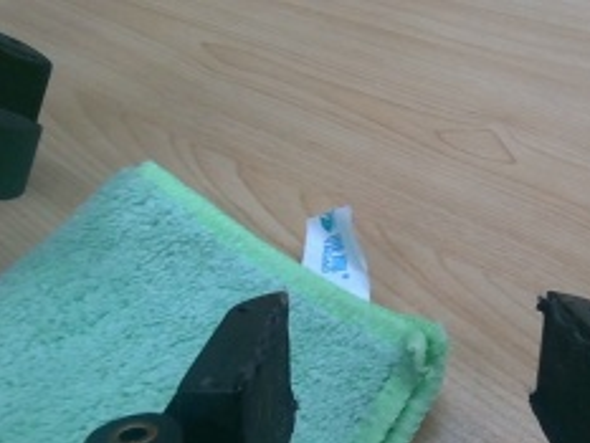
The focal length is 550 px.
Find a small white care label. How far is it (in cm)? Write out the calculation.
Pixel: (335, 259)
Endpoints: (308, 266), (362, 251)
Apparent size = √((362 - 308)² + (266 - 251)²) = 56 px
Physical size ≈ 1.6 cm
Depth = focal length × physical size / apparent size = 550 × 1.6 / 56 = 15.7 cm
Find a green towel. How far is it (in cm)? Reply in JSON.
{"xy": [67, 350], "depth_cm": 14.7}
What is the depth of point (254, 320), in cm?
8.6
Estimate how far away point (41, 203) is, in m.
0.196
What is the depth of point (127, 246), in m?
0.157
